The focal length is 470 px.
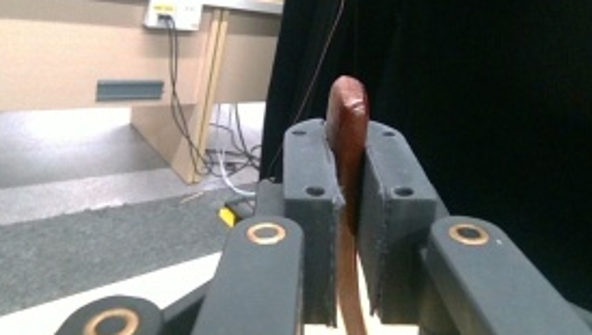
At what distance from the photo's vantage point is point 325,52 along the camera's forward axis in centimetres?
140.1

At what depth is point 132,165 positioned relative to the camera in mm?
1784

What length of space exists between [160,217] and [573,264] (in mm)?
1179

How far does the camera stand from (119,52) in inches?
53.76

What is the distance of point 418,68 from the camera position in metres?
1.42

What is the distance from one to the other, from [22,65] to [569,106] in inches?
54.62

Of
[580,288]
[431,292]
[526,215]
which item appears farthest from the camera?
[526,215]

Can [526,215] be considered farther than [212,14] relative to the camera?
No

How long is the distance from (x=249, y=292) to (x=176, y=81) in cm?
154.5

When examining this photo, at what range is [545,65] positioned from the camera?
1124 millimetres

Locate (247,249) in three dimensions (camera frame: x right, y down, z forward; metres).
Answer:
(-0.007, 0.012, 0.068)

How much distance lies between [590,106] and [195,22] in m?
1.11

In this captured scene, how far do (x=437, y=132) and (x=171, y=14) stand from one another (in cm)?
87.5

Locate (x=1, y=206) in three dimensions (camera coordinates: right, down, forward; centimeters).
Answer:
(-88.0, 11.5, 139.5)

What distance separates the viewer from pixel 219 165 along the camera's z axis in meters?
1.89

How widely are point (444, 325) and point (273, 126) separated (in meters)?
1.47

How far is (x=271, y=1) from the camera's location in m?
1.59

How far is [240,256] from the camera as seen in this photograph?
67mm

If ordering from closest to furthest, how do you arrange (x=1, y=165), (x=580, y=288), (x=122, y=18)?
(x=580, y=288) → (x=122, y=18) → (x=1, y=165)

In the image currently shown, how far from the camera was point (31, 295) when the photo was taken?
1140 millimetres

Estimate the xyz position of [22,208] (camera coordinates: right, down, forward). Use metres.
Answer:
(-0.825, 0.123, 1.412)

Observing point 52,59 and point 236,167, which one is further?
point 236,167
